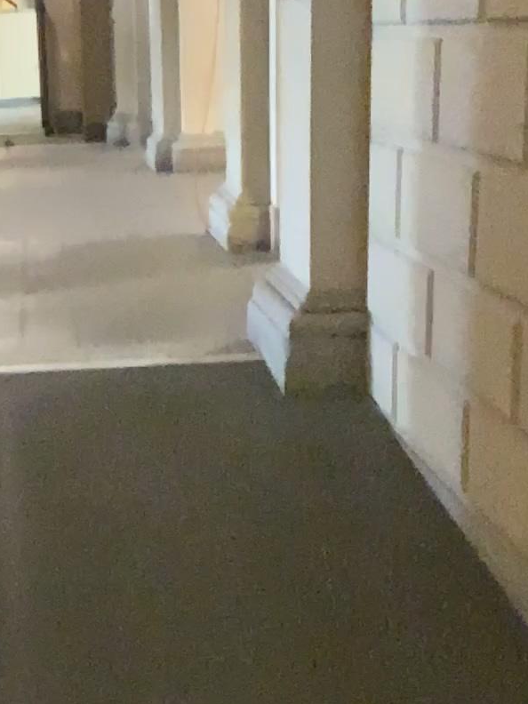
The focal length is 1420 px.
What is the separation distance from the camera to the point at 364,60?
428 cm

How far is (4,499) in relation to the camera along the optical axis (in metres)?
3.63

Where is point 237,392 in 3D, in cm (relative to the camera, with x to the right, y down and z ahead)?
(-8, 13, 440)

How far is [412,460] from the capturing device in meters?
3.85

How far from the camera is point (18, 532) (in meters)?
3.44

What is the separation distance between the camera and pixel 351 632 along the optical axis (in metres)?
3.00

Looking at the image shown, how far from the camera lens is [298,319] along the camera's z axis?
4651 mm

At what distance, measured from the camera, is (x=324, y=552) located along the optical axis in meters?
3.36

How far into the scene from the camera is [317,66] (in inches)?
181

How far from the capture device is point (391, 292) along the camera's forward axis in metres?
4.08
